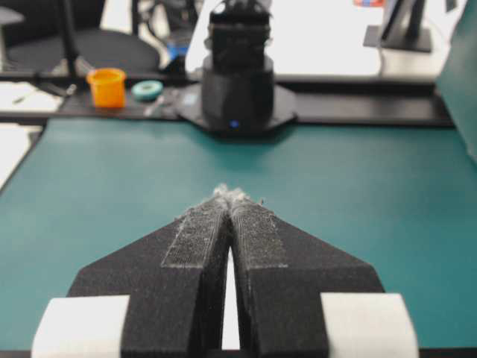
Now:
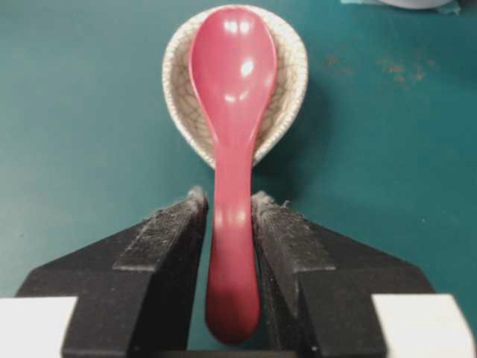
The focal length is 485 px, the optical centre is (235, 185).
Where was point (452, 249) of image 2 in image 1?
out of view
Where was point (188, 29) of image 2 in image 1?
out of view
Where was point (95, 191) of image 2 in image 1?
out of view
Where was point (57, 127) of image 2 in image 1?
out of view
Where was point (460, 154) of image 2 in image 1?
out of view
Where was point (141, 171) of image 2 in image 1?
out of view
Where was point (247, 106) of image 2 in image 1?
out of view
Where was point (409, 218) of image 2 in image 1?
out of view
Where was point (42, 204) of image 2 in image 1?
out of view
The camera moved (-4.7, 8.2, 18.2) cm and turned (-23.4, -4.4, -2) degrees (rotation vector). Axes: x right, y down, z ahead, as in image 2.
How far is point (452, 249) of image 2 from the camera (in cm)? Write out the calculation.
In image 1: out of view, so can't triangulate
Estimated depth ≈ 19.5 cm
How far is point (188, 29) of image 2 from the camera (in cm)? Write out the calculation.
In image 1: out of view, so can't triangulate
Estimated depth ≈ 22.7 cm
